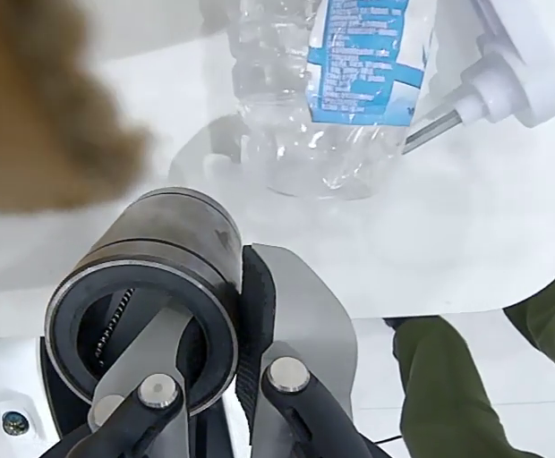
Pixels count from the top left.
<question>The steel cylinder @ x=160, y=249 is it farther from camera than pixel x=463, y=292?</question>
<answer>no</answer>
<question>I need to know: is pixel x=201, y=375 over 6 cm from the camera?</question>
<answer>yes</answer>
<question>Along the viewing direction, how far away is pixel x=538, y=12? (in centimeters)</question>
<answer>20.0 cm</answer>
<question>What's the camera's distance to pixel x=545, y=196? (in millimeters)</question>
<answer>231 mm</answer>
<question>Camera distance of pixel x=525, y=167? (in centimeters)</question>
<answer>22.6 cm</answer>
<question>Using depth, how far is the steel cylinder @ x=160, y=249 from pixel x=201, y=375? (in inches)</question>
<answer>1.4 in</answer>
